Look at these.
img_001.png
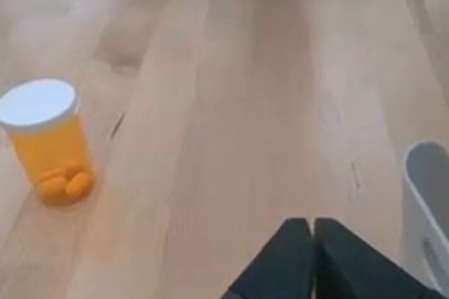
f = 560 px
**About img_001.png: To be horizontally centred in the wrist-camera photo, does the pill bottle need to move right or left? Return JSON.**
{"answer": "right"}

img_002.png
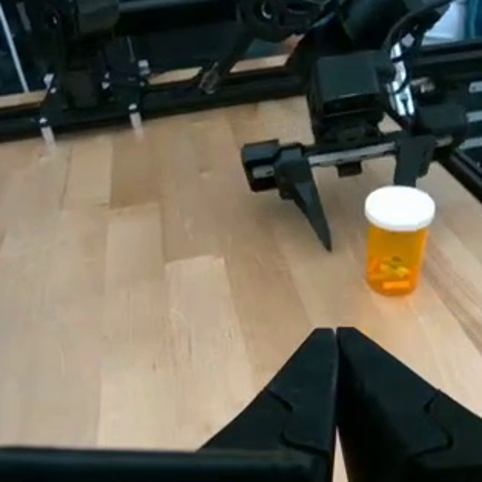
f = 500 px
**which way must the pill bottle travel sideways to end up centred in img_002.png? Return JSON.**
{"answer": "left"}

